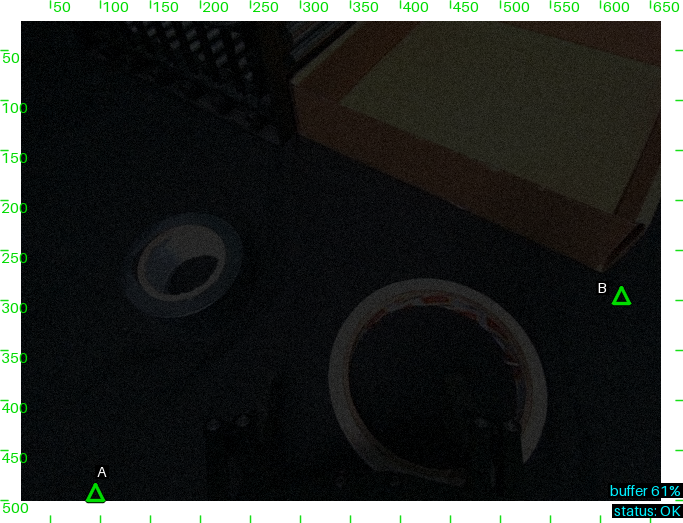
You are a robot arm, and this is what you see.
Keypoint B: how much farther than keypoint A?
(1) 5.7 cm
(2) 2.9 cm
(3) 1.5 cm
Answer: 2
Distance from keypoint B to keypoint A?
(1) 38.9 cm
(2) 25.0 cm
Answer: 2
